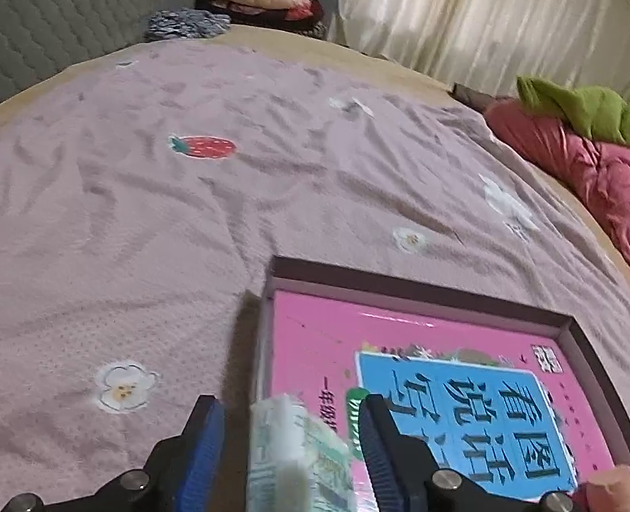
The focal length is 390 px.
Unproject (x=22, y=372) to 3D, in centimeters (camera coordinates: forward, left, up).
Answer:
(15.8, 15.5, -5.7)

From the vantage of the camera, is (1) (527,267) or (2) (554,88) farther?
(2) (554,88)

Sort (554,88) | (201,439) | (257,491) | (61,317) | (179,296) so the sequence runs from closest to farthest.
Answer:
(201,439) → (257,491) → (61,317) → (179,296) → (554,88)

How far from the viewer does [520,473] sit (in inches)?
7.94

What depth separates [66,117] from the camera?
1.274ft

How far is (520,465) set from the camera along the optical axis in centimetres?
20.6

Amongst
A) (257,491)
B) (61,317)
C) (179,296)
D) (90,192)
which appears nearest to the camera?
(257,491)

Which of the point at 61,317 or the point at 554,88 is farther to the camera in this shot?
the point at 554,88

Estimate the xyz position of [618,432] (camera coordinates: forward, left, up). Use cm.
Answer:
(22.9, -26.1, -13.6)

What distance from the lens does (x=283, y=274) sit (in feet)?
0.914

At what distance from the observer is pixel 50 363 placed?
0.556 feet

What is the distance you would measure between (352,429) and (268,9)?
1732 mm

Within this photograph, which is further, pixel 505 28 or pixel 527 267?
pixel 505 28

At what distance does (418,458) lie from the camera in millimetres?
80

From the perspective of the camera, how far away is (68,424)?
0.500 ft

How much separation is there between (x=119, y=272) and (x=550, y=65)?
3282 millimetres

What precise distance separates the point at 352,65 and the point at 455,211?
0.859 m

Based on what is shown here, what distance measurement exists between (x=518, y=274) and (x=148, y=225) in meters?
0.372

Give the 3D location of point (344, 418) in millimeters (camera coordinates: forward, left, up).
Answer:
(210, -18, -93)

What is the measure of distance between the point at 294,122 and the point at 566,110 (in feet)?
2.579

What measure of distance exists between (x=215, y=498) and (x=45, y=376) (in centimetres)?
11.0

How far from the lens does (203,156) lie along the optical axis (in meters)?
0.395

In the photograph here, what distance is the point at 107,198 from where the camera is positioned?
294 mm
